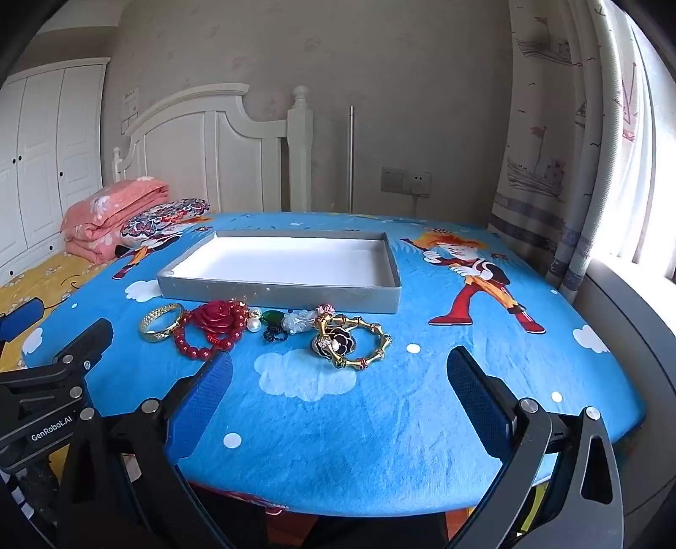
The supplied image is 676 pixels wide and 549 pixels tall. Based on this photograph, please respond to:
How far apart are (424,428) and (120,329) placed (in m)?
0.323

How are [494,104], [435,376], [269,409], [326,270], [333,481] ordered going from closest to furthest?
[333,481] < [269,409] < [435,376] < [326,270] < [494,104]

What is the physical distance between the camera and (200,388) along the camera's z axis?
7.7 centimetres

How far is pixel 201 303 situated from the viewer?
0.276 meters

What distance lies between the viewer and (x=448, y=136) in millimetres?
729

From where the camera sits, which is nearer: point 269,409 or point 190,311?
point 269,409

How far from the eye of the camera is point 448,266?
37.7cm

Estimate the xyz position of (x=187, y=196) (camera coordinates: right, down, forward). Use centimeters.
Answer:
(-75.9, -41.2, 109.2)

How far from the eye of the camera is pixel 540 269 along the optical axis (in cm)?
47.5

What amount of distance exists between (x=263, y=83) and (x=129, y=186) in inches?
30.62

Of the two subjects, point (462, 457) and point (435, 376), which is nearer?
point (462, 457)

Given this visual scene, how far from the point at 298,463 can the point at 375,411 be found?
65 mm

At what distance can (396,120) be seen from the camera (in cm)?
75.8

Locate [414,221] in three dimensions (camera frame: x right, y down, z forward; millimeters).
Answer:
(178, -138, 595)

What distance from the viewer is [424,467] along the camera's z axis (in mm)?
123

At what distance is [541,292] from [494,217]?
358 mm

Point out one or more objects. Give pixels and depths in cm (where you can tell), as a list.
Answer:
- gold bamboo bangle [367,342]
- shallow grey box [279,294]: 26.1 cm
- cloth-covered table [380,422]: 15.6 cm
- black flower ring [334,344]

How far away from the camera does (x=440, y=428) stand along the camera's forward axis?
14.8 centimetres
